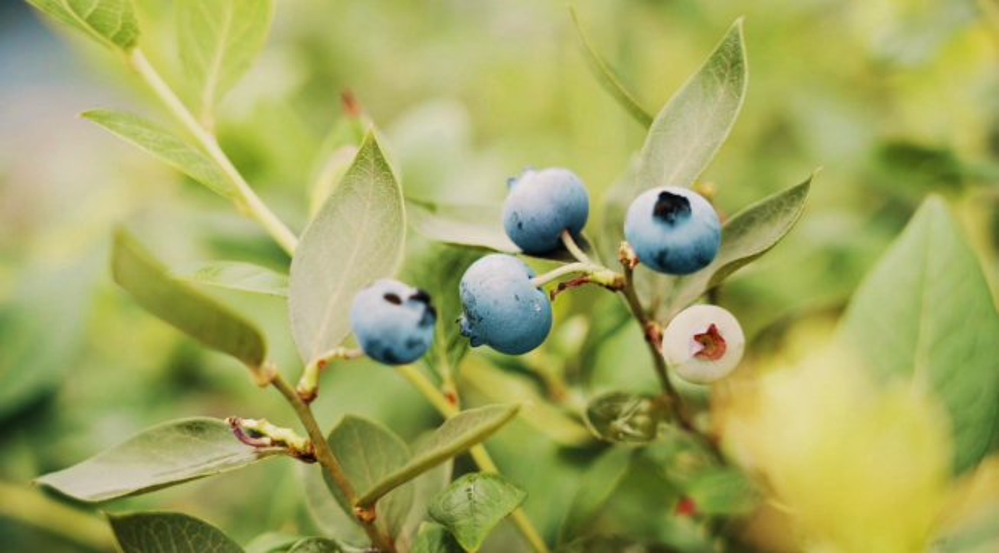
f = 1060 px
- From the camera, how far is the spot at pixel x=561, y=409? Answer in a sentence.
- From the lens, the spot at pixel x=561, y=409 is about 20.9 cm away.
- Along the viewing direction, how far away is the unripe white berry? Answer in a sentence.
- The unripe white berry lies at roughly 14.0 cm from the camera.
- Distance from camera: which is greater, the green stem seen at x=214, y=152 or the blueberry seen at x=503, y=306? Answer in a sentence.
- For the green stem seen at x=214, y=152 versus the blueberry seen at x=503, y=306, the deeper object is the green stem.
